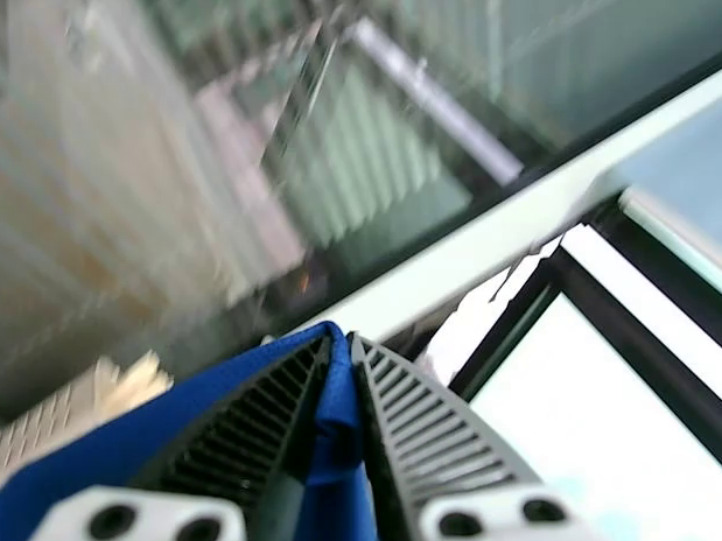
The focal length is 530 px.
1. How far off is pixel (380,254) from whoever took this picture? Reply in plain English.
The distance between the lens and pixel (380,254) is 86.5 cm.
2. Checking: how far is pixel (614,28) from my camera right now? Reply in plain English.
From the lens, pixel (614,28) is about 75.5 cm away.
3. depth from camera for pixel (36,145)
Reply in plain English.
Pixel (36,145) sits 53.0 cm from the camera.
4. Could you check which is nearer to the camera, pixel (600,63) or pixel (18,387)? Reply in plain English.
The nearer to the camera, of pixel (600,63) and pixel (18,387), is pixel (18,387).
5. Compute the depth of pixel (305,79) in camera coordinates. Reply in plain English.
Pixel (305,79) appears at a camera distance of 63.2 cm.
6. How far does pixel (344,203) lie from the point of view of this shot? Reply in plain English.
The depth of pixel (344,203) is 78.3 cm.
